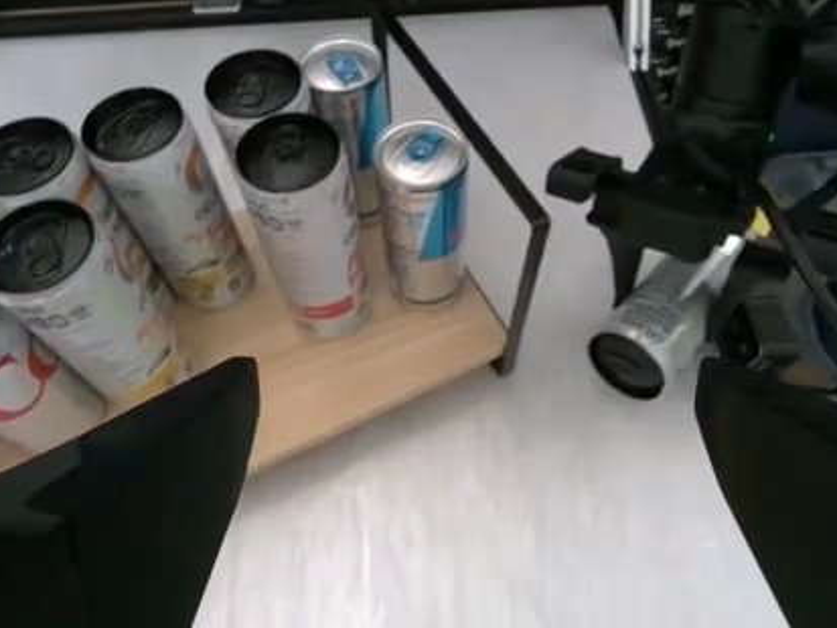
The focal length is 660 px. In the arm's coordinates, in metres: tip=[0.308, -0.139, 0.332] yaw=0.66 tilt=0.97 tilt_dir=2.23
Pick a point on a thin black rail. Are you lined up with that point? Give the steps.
Thin black rail: at (465, 122)
Where the gripper would land if lowered straight down: below the image
Error right in the image ~ 0.019 m
Error up in the image ~ 0.231 m
Image right, in the arm's axes = (cos(yaw), sin(yaw)) = (cos(0.66), sin(0.66)) = (0.790, 0.613)
Image up, in the arm's axes = (-sin(yaw), cos(yaw)) = (-0.613, 0.790)
Move = error right * image right + error up * image up = 0.019 * (0.790, 0.613) + 0.231 * (-0.613, 0.790) = (-0.127, 0.194) m
Target = tip + move = (0.308, -0.139) + (-0.127, 0.194) = (0.181, 0.055) m
Distance to move = sqrt((-0.127)**2 + 0.194**2) = 0.232 m
Lined up (within 0.02 m)? 0.232 >= 0.02, so no
